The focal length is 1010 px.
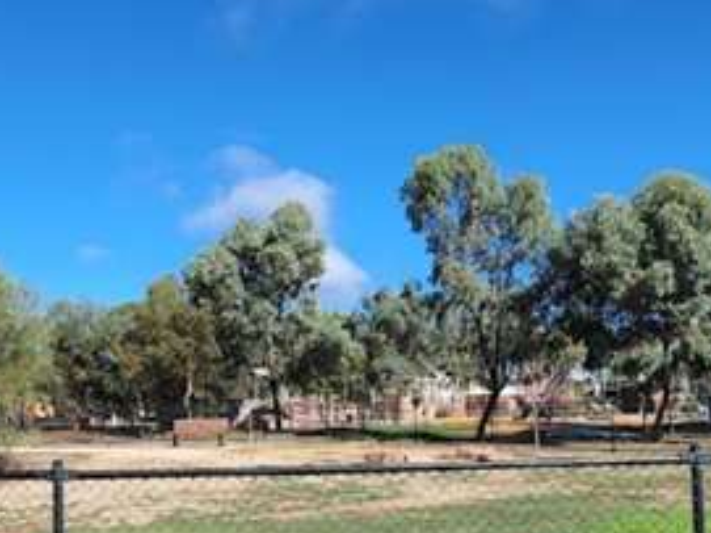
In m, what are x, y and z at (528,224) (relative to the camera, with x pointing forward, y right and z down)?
(42.81, 6.87, -1.57)

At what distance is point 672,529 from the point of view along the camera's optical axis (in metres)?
13.5

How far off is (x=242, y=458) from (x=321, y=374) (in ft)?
69.5

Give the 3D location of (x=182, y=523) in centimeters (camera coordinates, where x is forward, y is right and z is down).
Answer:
(1437, -256, 378)

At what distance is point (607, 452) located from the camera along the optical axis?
1236 inches

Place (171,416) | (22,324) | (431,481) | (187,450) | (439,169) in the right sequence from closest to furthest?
(431,481)
(22,324)
(187,450)
(439,169)
(171,416)

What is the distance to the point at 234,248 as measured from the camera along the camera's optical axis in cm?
5030

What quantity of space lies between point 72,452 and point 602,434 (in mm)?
21743

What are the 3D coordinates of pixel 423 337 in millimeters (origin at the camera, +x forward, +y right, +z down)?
(49362, 3107, 3539)

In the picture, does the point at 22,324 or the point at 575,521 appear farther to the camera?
the point at 22,324

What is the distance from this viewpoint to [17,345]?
28.4m

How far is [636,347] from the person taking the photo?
38.3m

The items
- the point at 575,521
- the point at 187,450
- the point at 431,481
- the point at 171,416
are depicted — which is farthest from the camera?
the point at 171,416

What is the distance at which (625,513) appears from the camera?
15.3 meters

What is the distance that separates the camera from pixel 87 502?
17836 mm

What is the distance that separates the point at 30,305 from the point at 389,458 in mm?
11725

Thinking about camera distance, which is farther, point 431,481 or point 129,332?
point 129,332

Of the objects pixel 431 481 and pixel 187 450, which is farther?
pixel 187 450

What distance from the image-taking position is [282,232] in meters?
50.3

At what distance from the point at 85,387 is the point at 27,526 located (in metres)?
46.5

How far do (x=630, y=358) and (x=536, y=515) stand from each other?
24102 mm

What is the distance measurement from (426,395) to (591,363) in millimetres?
32881

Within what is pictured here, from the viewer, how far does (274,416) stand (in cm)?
5351
